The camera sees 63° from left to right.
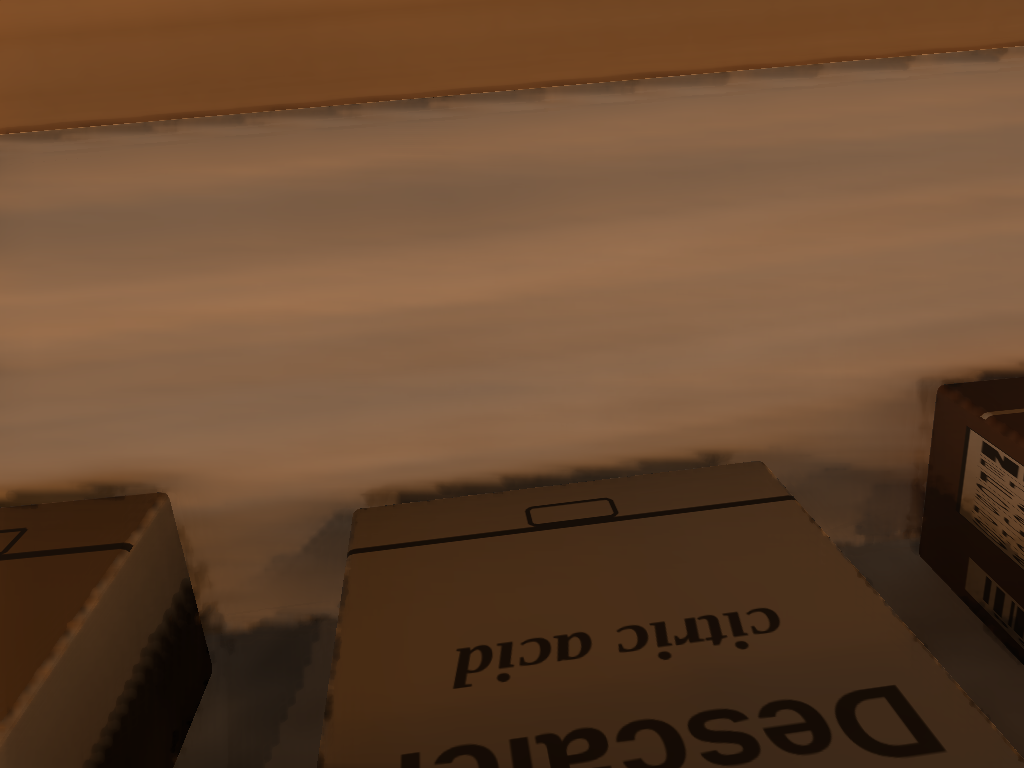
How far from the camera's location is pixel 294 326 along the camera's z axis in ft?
0.51

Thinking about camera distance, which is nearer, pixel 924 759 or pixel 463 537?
pixel 924 759

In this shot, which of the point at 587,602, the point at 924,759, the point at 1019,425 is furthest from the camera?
the point at 1019,425

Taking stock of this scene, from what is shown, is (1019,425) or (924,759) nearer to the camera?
(924,759)

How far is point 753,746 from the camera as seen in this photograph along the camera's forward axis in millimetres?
97

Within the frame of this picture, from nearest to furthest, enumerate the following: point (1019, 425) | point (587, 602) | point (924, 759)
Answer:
1. point (924, 759)
2. point (587, 602)
3. point (1019, 425)

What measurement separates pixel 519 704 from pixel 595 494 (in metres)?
0.06

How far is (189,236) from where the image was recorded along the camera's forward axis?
147 millimetres

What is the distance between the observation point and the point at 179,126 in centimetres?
14.2

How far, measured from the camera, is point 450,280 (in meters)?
0.15

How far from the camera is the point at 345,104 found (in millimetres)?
148

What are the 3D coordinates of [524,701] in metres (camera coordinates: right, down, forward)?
(0.002, 0.040, 0.107)

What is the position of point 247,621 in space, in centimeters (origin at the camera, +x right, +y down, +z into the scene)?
(-5.5, 5.0, 17.5)

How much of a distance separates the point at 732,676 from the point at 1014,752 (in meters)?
0.03

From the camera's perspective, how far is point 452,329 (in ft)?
0.52

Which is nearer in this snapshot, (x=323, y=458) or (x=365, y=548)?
(x=365, y=548)

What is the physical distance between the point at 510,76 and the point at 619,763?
0.12 metres

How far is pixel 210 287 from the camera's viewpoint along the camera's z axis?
150 millimetres

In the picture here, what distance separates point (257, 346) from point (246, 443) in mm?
20

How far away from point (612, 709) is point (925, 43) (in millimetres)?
136

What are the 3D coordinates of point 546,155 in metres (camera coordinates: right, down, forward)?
(0.006, -0.041, 0.149)

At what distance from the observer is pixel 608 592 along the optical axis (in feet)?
0.42

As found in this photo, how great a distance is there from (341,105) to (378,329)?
0.131 ft
